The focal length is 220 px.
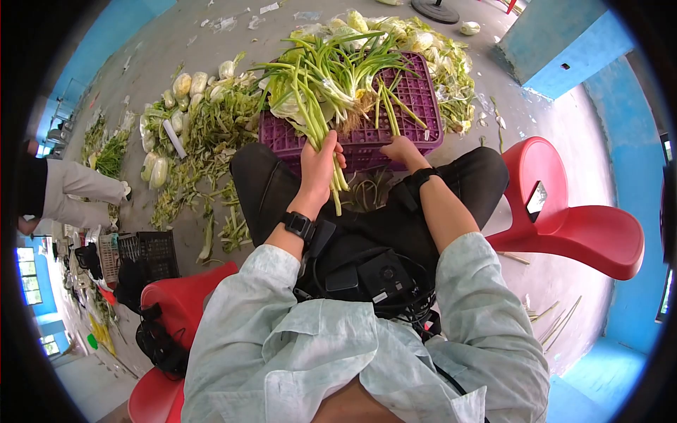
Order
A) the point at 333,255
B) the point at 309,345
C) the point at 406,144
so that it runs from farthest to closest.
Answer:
the point at 406,144
the point at 333,255
the point at 309,345

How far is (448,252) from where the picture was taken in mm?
330

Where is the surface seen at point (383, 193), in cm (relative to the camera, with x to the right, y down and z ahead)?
(16.9, -10.4, 99.7)

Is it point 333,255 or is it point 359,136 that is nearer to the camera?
point 333,255

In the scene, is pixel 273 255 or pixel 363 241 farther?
pixel 363 241

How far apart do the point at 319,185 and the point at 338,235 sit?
107 millimetres

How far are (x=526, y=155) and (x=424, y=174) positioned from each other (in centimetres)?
53.1

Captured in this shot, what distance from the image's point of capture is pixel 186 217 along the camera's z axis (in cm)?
102.5

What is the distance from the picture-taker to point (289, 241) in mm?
363

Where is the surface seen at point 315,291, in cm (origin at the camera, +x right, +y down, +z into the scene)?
(-5.5, 13.1, 35.7)

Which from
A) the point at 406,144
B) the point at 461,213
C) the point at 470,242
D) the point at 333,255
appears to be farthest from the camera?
the point at 406,144

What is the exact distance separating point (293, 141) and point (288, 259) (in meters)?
0.418

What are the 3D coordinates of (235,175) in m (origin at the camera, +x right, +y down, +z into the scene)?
(-0.282, -0.102, 0.494)

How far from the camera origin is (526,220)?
56.3 cm

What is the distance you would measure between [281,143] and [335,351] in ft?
1.975

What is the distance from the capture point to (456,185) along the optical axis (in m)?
0.417

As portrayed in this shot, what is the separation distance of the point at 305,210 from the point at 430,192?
0.231 metres

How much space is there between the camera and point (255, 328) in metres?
0.264

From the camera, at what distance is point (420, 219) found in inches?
16.77

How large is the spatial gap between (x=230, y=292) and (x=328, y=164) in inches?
11.11

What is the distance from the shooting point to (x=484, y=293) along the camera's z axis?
9.60 inches

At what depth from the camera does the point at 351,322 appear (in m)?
0.231

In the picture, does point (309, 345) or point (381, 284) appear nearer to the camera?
point (309, 345)
